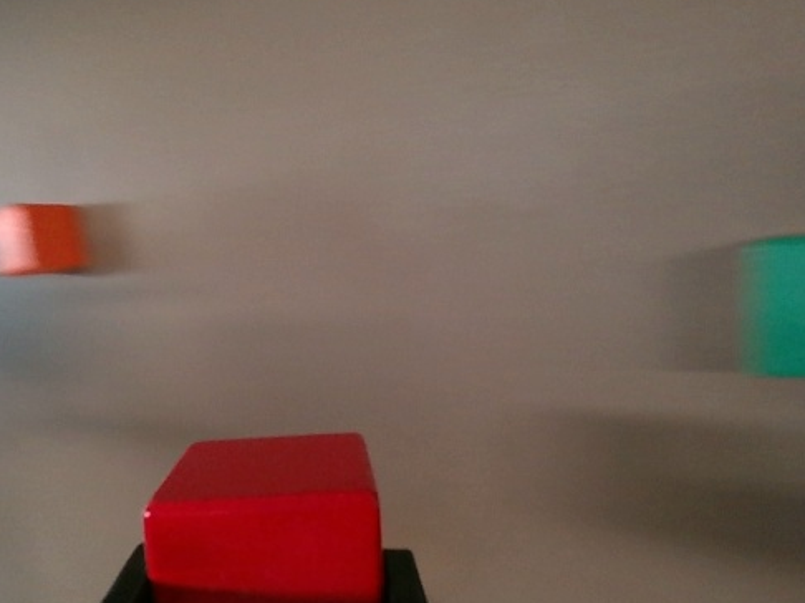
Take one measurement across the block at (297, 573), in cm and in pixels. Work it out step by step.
Physical size: about 5.0 cm
Edge pixels: (149, 580), (384, 569)
Size in pixels = sqrt((384 - 149)^2 + (580 - 569)^2) = 235 px
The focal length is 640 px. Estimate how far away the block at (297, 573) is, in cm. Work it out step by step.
Distance = focal length * physical size / size in pixels = 640 * 5.0 / 235 = 13.6 cm
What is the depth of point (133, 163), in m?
0.469
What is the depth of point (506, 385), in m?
0.332
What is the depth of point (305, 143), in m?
0.380
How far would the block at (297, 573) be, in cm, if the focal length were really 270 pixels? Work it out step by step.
Distance = focal length * physical size / size in pixels = 270 * 5.0 / 235 = 5.7 cm
